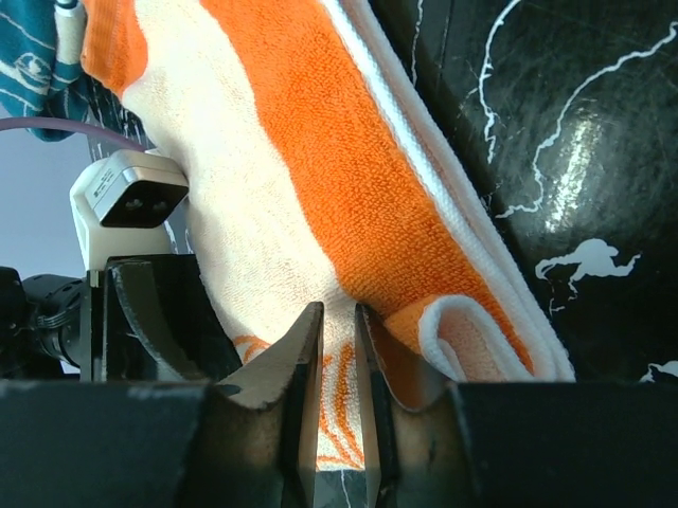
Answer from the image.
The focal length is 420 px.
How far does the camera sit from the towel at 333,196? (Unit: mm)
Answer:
145 mm
